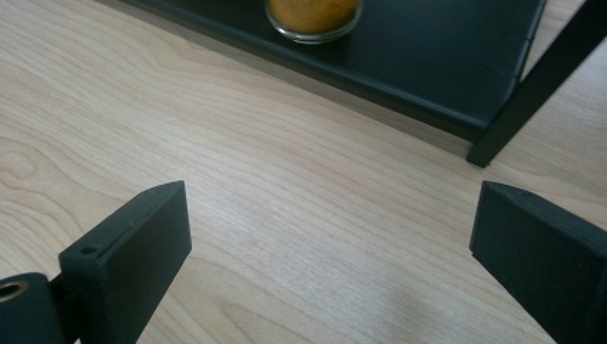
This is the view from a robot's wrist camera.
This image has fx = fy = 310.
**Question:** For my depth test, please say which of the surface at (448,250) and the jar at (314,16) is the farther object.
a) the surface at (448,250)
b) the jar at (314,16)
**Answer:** b

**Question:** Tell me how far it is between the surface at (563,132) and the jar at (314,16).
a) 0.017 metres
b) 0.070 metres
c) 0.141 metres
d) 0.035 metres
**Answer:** c

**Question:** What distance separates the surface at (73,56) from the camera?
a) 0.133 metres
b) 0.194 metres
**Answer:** b

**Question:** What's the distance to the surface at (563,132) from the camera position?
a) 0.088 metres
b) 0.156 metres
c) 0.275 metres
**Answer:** b

